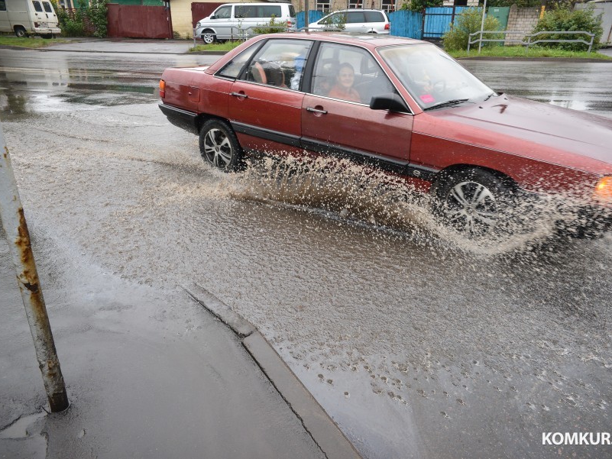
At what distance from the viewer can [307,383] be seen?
271 cm

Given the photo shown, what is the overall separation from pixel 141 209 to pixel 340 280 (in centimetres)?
241

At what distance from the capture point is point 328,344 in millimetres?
2994

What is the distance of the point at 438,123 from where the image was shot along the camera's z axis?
13.4ft

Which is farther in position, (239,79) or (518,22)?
(518,22)

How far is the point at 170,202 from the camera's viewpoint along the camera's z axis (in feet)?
16.8

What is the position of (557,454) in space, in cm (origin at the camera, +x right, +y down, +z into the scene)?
(123, 110, 226)

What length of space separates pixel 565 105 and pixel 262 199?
7.58m

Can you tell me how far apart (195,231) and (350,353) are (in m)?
2.19

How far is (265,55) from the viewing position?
5.33 metres

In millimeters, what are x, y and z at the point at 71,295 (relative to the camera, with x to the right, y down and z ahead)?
(-1712, 486, 3462)

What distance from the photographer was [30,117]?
9.07 metres

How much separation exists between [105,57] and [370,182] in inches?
815

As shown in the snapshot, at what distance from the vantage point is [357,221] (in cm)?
467

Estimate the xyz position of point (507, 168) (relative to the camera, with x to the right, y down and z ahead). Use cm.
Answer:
(162, -49, 374)

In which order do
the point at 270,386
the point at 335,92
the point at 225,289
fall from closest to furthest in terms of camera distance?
the point at 270,386
the point at 225,289
the point at 335,92

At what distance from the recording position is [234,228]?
453cm

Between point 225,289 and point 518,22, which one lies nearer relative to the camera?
point 225,289

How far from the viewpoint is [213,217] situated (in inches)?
188

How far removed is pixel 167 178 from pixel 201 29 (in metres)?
24.5

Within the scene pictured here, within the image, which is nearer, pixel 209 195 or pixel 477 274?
pixel 477 274

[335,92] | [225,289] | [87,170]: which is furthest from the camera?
[87,170]

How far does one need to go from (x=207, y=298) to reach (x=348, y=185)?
2.07 meters
